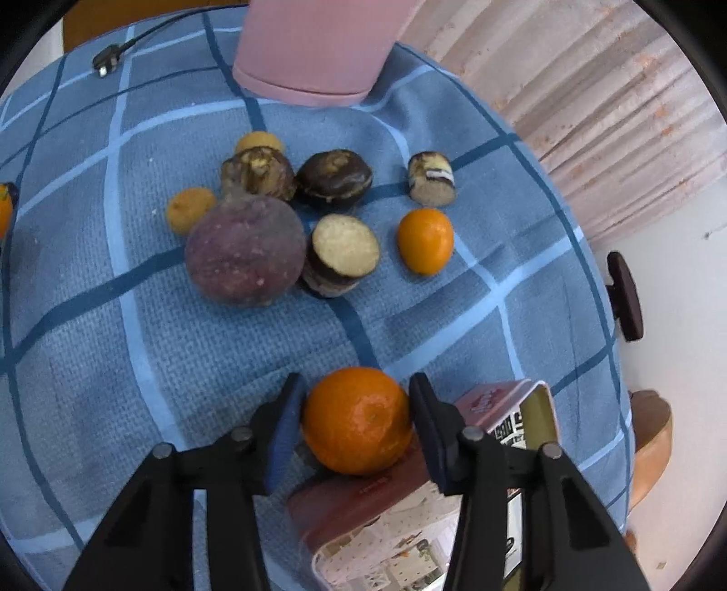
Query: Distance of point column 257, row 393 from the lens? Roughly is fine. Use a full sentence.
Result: The camera sees point column 257, row 393 at a depth of 0.12 m.
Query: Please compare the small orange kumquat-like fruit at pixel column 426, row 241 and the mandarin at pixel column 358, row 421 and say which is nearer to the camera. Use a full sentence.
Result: Looking at the small orange kumquat-like fruit at pixel column 426, row 241 and the mandarin at pixel column 358, row 421, the camera sits closer to the mandarin.
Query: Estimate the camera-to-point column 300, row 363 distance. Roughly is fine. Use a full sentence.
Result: Point column 300, row 363 sits 0.13 m from the camera.
